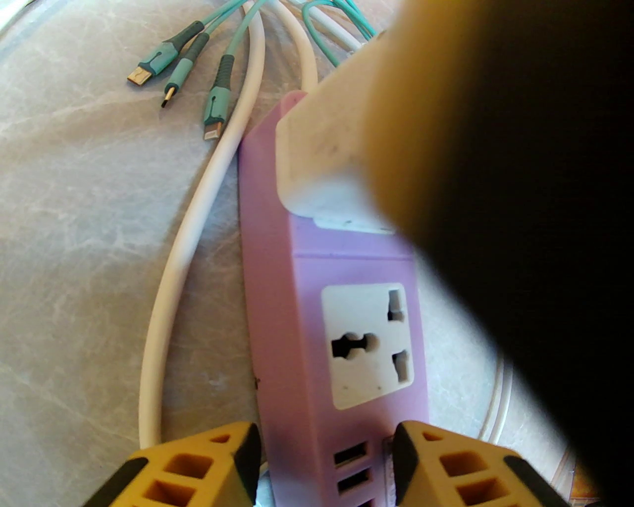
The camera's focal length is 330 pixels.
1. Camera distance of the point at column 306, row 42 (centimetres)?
13 cm
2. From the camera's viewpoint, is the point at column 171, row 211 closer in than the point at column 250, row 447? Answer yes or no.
no
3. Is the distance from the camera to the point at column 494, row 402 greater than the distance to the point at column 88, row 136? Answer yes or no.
yes
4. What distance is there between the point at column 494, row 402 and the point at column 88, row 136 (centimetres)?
26 cm
